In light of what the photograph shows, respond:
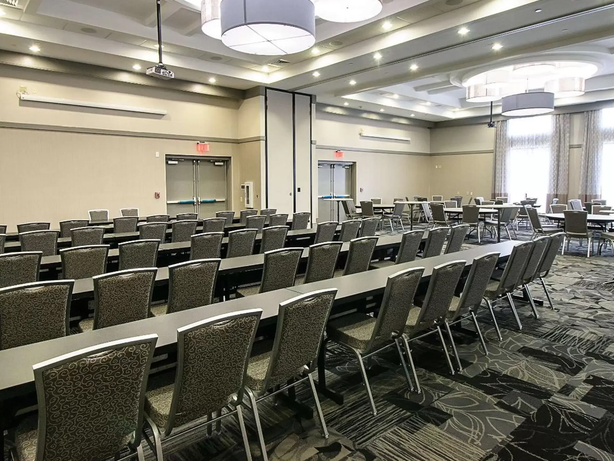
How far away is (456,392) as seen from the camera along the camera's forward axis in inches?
132

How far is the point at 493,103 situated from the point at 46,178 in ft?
47.8

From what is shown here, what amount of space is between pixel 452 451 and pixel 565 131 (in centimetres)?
1572

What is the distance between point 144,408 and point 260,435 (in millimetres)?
630

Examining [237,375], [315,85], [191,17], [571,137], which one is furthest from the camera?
[571,137]

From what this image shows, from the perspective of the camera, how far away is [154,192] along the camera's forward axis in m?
10.7

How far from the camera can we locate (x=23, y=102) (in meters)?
8.63

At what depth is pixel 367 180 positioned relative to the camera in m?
16.9

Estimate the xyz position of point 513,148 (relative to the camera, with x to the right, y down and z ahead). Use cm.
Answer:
(783, -309, 1678)

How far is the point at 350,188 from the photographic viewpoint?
16539 mm

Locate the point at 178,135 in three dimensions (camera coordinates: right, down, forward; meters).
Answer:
(-3.32, -2.46, 11.01)

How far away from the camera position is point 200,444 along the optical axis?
262 centimetres

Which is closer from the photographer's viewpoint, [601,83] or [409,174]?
[601,83]

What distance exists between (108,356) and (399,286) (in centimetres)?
196

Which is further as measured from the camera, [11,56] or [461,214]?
[461,214]

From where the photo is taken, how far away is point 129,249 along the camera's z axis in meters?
4.38

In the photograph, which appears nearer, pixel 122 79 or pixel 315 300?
pixel 315 300

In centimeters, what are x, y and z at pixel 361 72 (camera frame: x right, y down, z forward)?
(128, -378, 1043)

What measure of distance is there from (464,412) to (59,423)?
259 cm

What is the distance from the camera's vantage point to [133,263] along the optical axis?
14.6ft

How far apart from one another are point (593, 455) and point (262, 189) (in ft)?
32.3

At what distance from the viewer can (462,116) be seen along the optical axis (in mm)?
17648

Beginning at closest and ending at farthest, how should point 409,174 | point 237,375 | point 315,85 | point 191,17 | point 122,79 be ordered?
point 237,375, point 191,17, point 122,79, point 315,85, point 409,174
